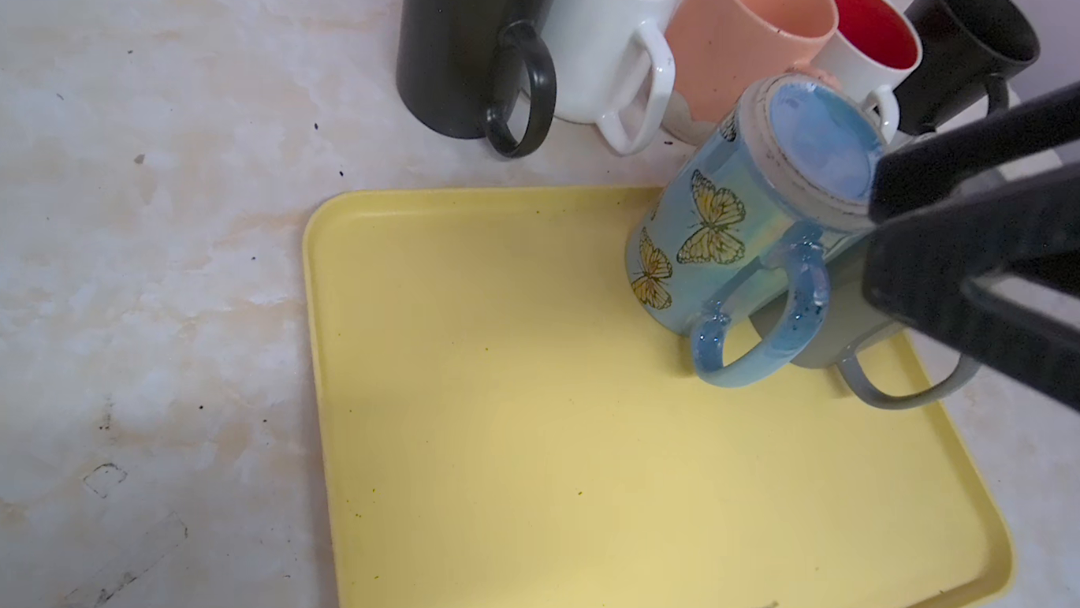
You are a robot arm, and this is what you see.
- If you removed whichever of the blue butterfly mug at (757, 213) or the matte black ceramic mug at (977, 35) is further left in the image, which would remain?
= the matte black ceramic mug
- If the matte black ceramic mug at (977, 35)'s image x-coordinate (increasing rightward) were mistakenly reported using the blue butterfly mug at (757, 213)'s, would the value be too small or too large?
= too small
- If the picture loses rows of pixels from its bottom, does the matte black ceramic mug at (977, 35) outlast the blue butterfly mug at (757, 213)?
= yes
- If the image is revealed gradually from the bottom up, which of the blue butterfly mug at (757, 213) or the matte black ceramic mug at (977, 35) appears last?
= the matte black ceramic mug
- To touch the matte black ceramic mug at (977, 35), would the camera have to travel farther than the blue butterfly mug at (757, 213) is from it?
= yes
